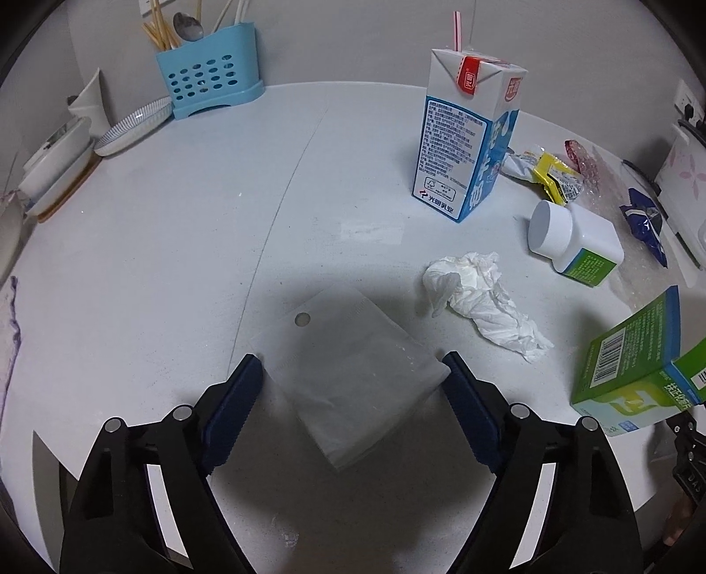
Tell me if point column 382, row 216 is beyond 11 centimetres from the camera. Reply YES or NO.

YES

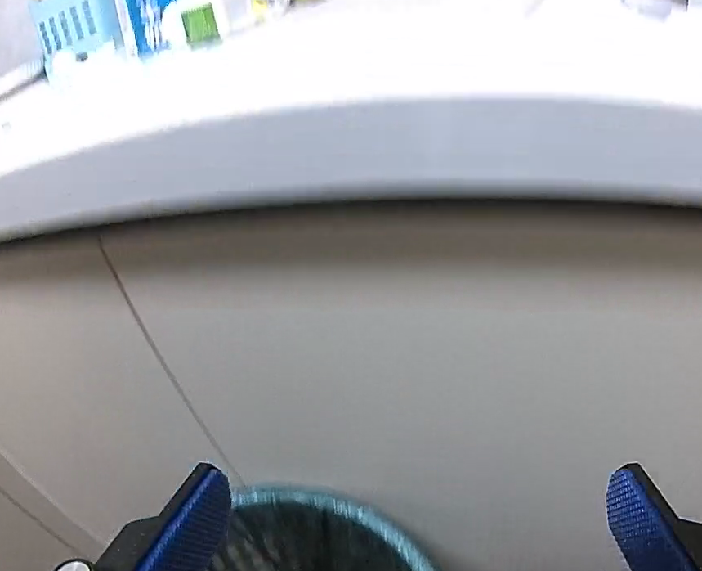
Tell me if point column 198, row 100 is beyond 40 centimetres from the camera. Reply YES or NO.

NO

